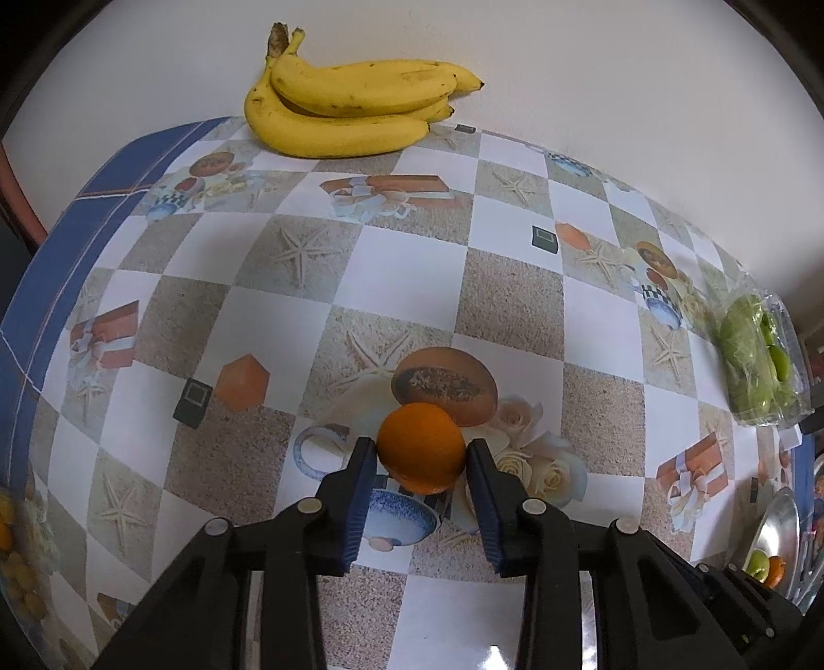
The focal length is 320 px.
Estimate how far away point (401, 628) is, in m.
0.11
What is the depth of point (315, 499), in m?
0.08
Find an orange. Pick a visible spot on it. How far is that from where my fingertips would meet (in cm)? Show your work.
Where the fingertips would meet: pixel (416, 444), depth ≈ 13.1 cm
Orange: pixel (422, 447), depth ≈ 10.9 cm
Ahead = object depth − fingertip depth = 10.9 − 13.1 = -2.2 cm
Right of the fingertips ≈ 0.2 cm
Down from the fingertips ≈ -0.5 cm
Distance = √(ahead² + right² + down²) = √((-2.2)² + 0.2² + (-0.5)²) = 2.3 cm
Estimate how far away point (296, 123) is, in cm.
19.1
